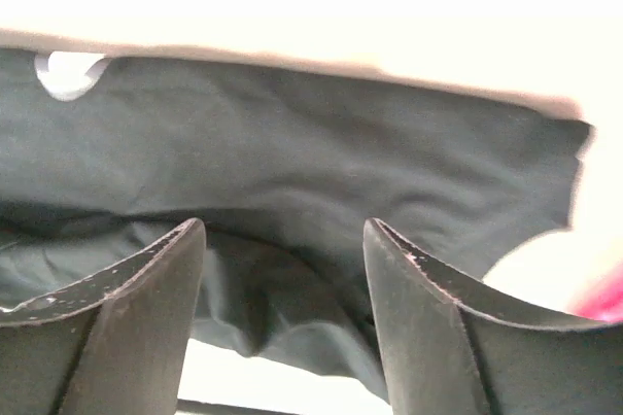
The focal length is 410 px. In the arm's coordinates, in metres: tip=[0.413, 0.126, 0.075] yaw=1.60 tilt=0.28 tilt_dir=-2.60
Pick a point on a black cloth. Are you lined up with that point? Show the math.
Black cloth: pixel (283, 158)
Going straight down, the gripper lands at: (300, 148)
Error right in the picture ≈ -0.007 m
Error up in the picture ≈ -0.006 m
Picture right, in the arm's axes = (cos(yaw), sin(yaw)) = (cos(1.60), sin(1.60)) = (-0.029, 1.000)
Picture up, in the arm's axes = (-sin(yaw), cos(yaw)) = (-1.000, -0.029)
Move = error right · picture right + error up · picture up = -0.007 · (-0.029, 1.000) + (-0.006) · (-1.000, -0.029) = (0.006, -0.007) m
Target = tip + move = (0.413, 0.126) + (0.006, -0.007) = (0.419, 0.119) m
Distance to move = √(0.006² + (-0.007)²) = 0.009 m
Lined up (within 0.02 m)? 0.009 < 0.02, so yes
